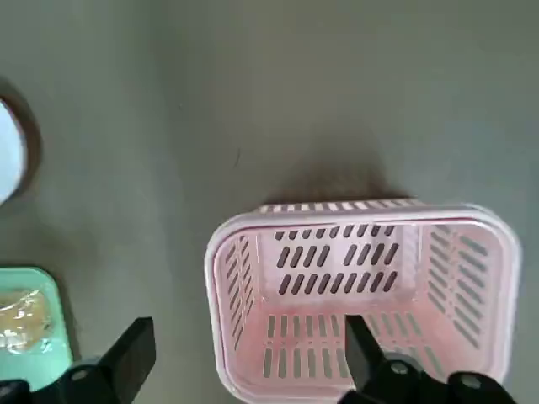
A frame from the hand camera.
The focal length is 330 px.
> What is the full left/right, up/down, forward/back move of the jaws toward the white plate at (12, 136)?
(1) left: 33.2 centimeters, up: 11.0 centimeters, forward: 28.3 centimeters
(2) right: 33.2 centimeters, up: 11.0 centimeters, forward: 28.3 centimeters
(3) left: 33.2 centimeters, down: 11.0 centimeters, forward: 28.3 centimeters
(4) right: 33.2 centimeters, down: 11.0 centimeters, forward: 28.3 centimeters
1
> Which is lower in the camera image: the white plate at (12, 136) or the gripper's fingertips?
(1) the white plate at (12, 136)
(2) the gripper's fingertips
2
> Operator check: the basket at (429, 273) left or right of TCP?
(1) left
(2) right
2
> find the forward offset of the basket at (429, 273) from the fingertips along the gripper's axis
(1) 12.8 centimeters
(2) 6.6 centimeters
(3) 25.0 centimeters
3
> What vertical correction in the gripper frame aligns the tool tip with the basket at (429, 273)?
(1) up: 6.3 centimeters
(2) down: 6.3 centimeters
2
